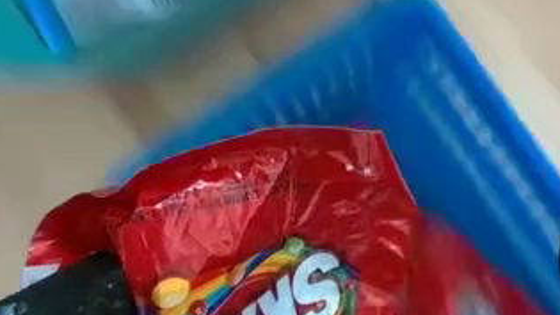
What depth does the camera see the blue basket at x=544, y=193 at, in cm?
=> About 16.5 centimetres.
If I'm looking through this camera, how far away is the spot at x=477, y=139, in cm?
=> 17.6 centimetres.
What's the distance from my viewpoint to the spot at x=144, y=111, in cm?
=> It's 23.0 centimetres away.
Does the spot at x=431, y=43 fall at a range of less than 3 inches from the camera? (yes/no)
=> no
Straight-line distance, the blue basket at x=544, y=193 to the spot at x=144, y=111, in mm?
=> ~148 millimetres
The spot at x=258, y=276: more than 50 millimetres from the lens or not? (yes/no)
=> yes
